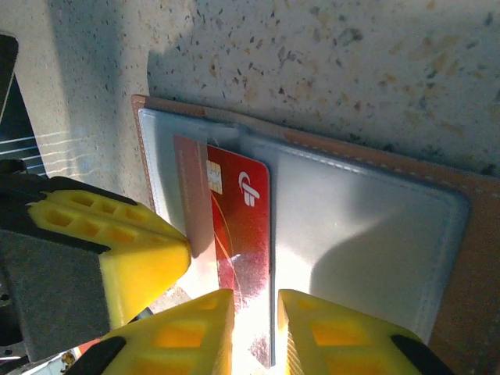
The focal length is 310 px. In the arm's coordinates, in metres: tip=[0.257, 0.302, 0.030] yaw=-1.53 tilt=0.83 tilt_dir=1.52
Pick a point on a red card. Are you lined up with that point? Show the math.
Red card: at (242, 226)
Spot straight below the gripper: (282, 286)
Offset right in the image ≈ -0.016 m
Offset up in the image ≈ 0.016 m
Image right, in the arm's axes = (cos(yaw), sin(yaw)) = (cos(-1.53), sin(-1.53)) = (0.041, -0.999)
Image up, in the arm's axes = (-sin(yaw), cos(yaw)) = (0.999, 0.041)
Move = offset right * image right + offset up * image up = -0.016 * (0.041, -0.999) + 0.016 * (0.999, 0.041) = (0.015, 0.017) m
Goal = tip + move = (0.257, 0.302) + (0.015, 0.017) = (0.272, 0.319) m
Distance to move = sqrt(0.015^2 + 0.017^2) = 0.023 m
Lined up (within 0.02 m)? 0.023 >= 0.02, so no
